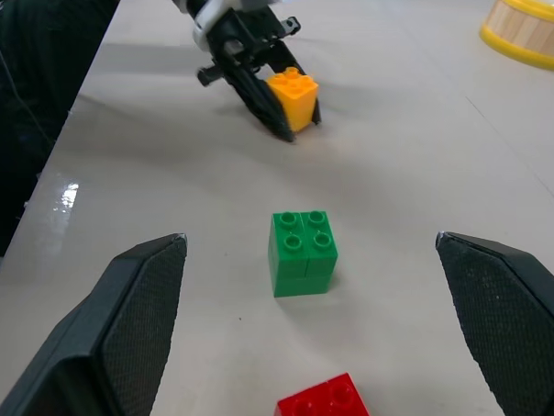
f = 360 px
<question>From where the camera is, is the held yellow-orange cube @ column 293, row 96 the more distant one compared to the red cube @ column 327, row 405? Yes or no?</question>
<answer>Yes</answer>
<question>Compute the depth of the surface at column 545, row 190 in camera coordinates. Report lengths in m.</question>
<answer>0.271</answer>
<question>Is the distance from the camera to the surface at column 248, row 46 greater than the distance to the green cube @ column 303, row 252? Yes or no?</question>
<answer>Yes</answer>
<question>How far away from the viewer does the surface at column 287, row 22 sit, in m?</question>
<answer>0.301</answer>
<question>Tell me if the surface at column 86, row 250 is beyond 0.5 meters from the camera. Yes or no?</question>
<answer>No</answer>
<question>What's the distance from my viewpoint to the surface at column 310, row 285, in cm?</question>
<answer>18.7</answer>
